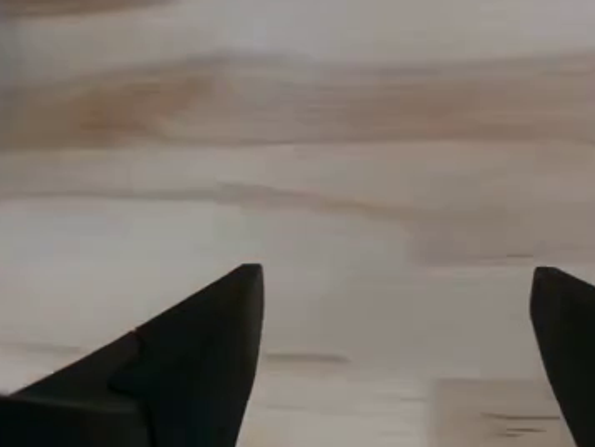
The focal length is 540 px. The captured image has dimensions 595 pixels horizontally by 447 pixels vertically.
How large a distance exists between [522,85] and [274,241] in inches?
3.80

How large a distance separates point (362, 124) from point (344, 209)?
2.9cm

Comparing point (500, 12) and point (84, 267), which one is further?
point (84, 267)

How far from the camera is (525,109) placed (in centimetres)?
16.0

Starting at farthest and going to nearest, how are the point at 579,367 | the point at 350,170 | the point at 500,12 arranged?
the point at 350,170 → the point at 500,12 → the point at 579,367

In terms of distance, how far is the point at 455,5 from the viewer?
0.514ft

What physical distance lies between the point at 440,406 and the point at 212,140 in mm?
124

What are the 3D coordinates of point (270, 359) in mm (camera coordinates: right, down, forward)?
(-9, 50, 202)

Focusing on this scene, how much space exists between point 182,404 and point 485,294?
134 millimetres

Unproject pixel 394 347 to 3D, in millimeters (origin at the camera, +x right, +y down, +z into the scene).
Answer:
(35, 44, 191)

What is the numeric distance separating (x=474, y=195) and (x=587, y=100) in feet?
0.149

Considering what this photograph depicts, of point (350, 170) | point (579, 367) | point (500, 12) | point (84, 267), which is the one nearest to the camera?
point (579, 367)

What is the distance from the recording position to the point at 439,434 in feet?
0.645

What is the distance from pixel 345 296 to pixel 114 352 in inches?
4.92

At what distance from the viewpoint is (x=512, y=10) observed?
0.504 feet

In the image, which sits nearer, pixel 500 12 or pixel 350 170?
pixel 500 12

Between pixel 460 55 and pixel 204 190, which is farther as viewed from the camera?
pixel 204 190

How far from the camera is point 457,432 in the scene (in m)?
0.195

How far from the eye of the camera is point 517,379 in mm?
185

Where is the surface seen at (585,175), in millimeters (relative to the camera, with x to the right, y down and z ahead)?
(92, -15, 162)

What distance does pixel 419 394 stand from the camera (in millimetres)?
194

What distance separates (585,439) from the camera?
8.3 centimetres

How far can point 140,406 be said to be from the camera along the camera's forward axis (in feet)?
0.197
